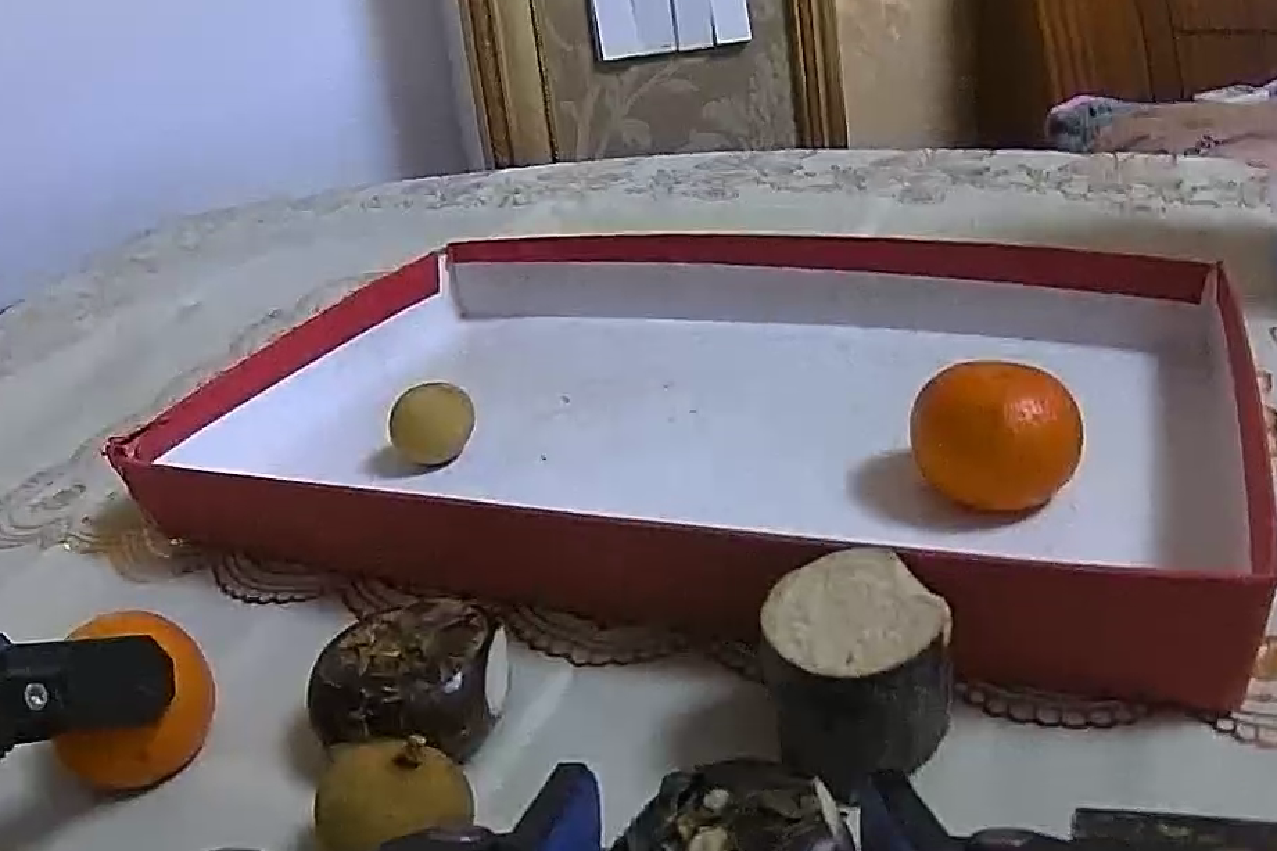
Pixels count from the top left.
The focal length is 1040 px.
Sweeping the small beige fruit at 429,426 closer to the small orange at 992,426: fingers go on which side of the small beige fruit at 429,426, right or left, in the camera view?
Left.

Suppose the small beige fruit at 429,426 is dragged straight away from the small orange at 992,426. Which way does it move in the camera's view, right or left?
Left.

